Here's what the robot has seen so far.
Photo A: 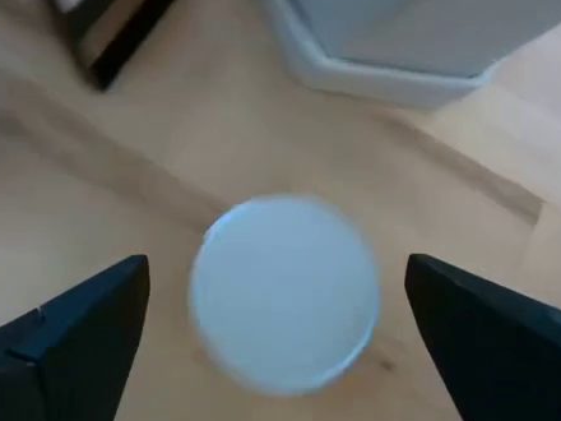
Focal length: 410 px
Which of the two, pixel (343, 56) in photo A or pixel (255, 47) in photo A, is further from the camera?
Pixel (255, 47) in photo A
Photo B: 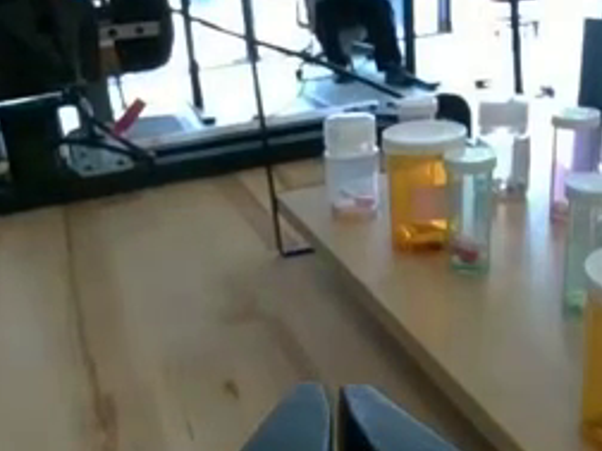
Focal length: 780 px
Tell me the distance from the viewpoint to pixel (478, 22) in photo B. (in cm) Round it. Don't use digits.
Four hundred thirty-seven centimetres
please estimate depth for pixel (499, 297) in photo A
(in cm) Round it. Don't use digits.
Eight centimetres
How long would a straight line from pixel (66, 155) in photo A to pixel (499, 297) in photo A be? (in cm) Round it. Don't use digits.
Sixteen centimetres
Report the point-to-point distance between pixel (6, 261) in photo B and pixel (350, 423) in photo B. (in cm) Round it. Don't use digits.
Fifty-five centimetres
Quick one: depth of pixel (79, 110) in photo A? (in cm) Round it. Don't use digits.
Seventeen centimetres
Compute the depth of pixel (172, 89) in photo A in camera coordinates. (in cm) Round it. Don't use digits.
Eighteen centimetres
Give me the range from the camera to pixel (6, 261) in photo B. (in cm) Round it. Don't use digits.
Fifty-nine centimetres
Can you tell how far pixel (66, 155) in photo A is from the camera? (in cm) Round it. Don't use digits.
Seventeen centimetres
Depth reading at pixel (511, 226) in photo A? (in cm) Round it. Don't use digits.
Nineteen centimetres
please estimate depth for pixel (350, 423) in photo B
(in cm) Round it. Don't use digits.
Nine centimetres
